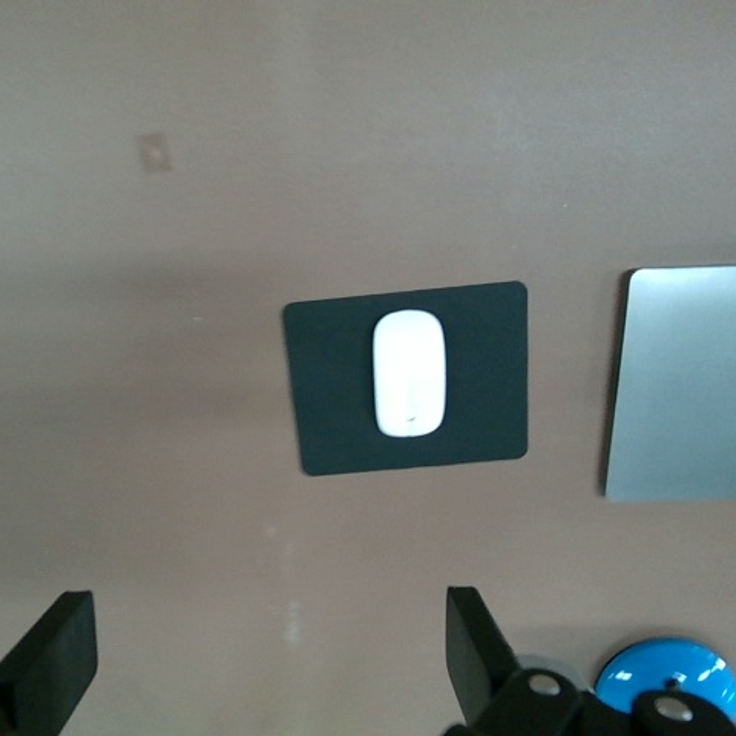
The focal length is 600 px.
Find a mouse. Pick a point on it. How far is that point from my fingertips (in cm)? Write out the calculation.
Where the fingertips would meet: at (274, 599), depth ≈ 16.4 cm
Mouse: at (407, 341), depth ≈ 50.0 cm
Forward = object depth - fingertip depth = 50.0 - 16.4 = 33.6 cm
Right of the fingertips ≈ 9.1 cm
Down from the fingertips ≈ -9.0 cm
Total distance = √(forward² + right² + down²) = √(33.6² + 9.1² + (-9.0)²) = 36.0 cm
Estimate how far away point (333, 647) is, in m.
0.614
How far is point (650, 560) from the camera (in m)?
0.571
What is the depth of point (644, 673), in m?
0.586
